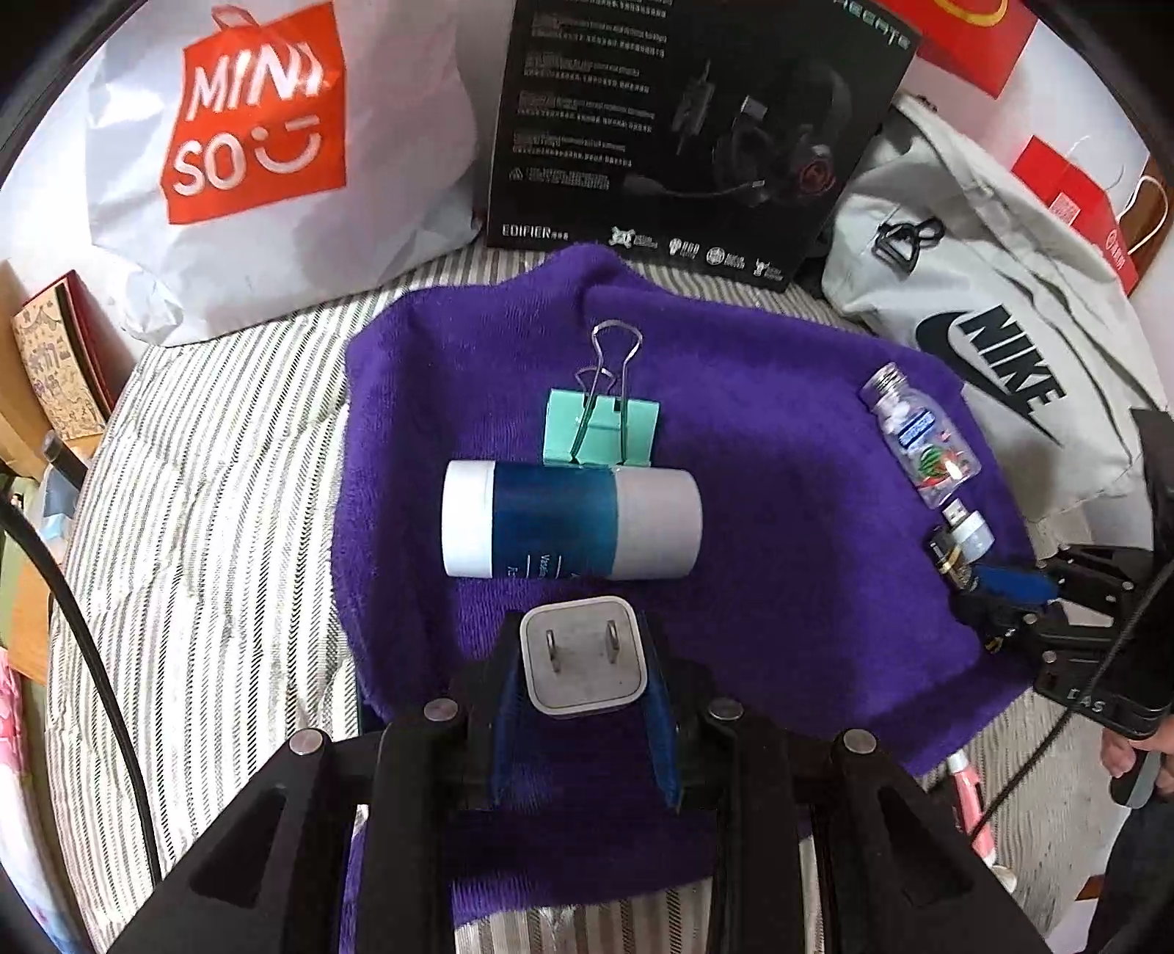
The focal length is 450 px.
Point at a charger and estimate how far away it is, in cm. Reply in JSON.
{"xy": [585, 655], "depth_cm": 9.8}
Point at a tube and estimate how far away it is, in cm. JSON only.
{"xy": [571, 519], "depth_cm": 12.3}
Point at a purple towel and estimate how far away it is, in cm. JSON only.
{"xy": [771, 529], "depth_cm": 17.2}
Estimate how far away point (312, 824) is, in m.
0.046
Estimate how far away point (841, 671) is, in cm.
14.9
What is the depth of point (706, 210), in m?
0.217
